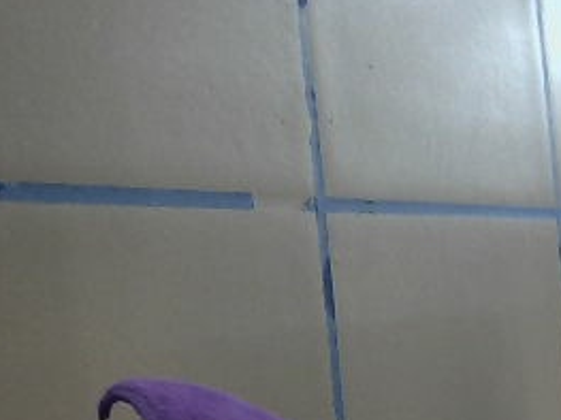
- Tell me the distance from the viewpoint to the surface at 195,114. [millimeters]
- 578 millimeters
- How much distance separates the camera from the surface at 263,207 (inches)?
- 24.4 inches
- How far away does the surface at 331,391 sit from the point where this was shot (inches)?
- 25.7 inches
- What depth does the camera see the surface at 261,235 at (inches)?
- 24.2 inches
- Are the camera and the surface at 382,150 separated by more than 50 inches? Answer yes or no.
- No
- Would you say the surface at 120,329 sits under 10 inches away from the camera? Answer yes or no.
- No
